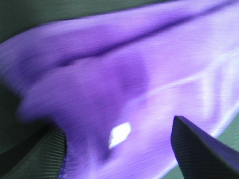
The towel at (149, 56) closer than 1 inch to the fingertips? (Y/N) N
